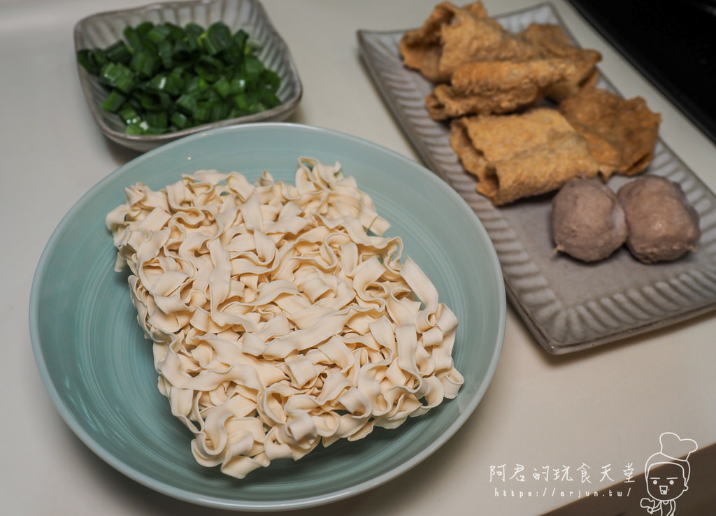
How far is the crispy fried food piece at <497, 87> away from the chopped green onion at <181, 76>? Answer: Roughly 16.5 centimeters.
Distance from camera to the teal round plate at <123, 359>: does it exceed 22 centimeters? Answer: Yep.
What's the distance from my viewpoint to point <573, 433>? Answer: Roughly 36.4 centimeters.
How much distance separates the camera from the gray meatball at <659, 219>? Answer: Roughly 40.3 centimeters.
the depth at point <597, 441>? Answer: Roughly 36.2 centimeters.
